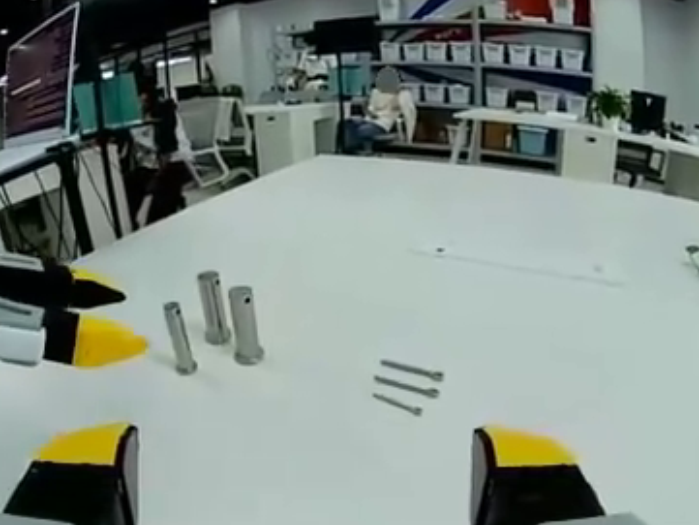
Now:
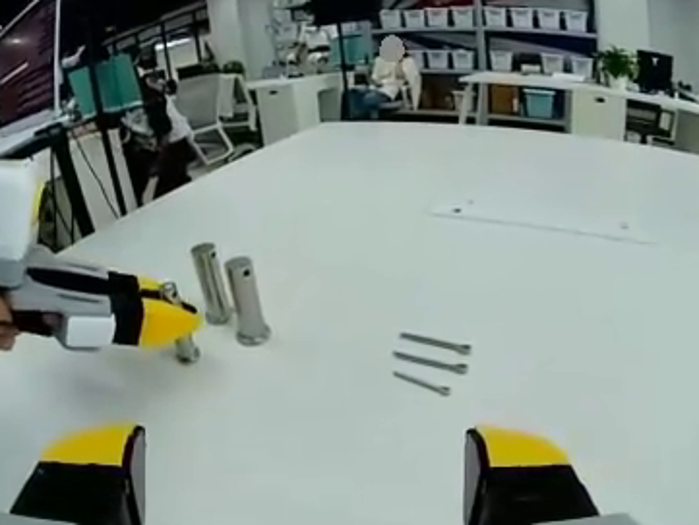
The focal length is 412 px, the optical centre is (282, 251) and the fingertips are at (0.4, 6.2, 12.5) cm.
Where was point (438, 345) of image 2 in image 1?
[414, 372]
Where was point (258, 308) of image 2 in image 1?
[254, 332]
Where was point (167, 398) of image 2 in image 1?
[165, 407]
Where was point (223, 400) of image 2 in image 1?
[219, 414]
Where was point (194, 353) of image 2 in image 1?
[192, 367]
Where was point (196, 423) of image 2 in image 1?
[192, 433]
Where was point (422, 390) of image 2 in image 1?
[398, 410]
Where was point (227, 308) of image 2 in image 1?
[226, 330]
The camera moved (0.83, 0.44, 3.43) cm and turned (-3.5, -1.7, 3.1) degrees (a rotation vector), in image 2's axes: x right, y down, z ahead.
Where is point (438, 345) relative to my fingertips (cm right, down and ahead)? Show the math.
Same point in image 1: (414, 372)
Lens distortion: small
With the camera's turn undone = (414, 372) rotated by (3.5, 1.7, -3.1) degrees = (431, 339)
Shift in x = 431 - 438 = -7 px, too small to triangulate
Depth ~ 26.8 cm
Right of the camera ~ 10.9 cm
Down from the camera ~ 6.6 cm
From the fingertips = (right, down, depth) - fingertips = (10.9, 6.6, 26.8) - (0.4, 6.2, 12.5) = (10.5, 0.4, 14.3) cm
Between the fingers? no
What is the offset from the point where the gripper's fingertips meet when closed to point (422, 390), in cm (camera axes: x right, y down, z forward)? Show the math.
Same point in image 1: (398, 410)
Lens distortion: too large to triangulate
Depth ~ 23.5 cm
Right of the camera ~ 8.7 cm
Down from the camera ~ 8.7 cm
From the fingertips = (right, down, depth) - fingertips = (8.7, 8.7, 23.5) - (0.4, 6.2, 12.5) = (8.3, 2.5, 11.0) cm
Between the fingers? no
